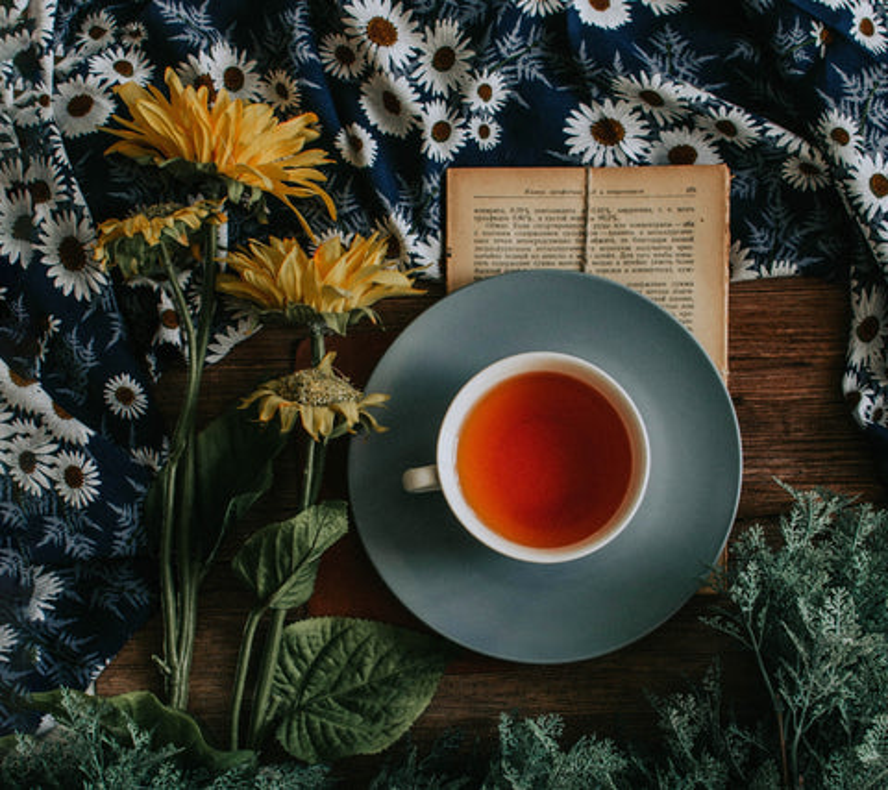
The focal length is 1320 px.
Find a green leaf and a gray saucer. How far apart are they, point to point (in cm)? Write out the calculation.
Green leaf: at (147, 722), depth ≈ 57.0 cm
Gray saucer: at (578, 585), depth ≈ 58.3 cm
Difference in the image plane ≈ 19.6 cm
Depth difference = 58.3 - 57.0 = 1.3 cm
Total distance = sqrt(difference in the image plane^2 + depth difference^2) = sqrt(19.6^2 + 1.3^2) = 19.6 cm
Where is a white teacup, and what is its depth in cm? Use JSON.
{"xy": [541, 457], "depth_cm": 59.1}
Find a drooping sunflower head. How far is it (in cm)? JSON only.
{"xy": [222, 143], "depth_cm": 55.8}
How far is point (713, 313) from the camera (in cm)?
61.4
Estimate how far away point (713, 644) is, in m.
0.611
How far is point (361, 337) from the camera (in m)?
0.613
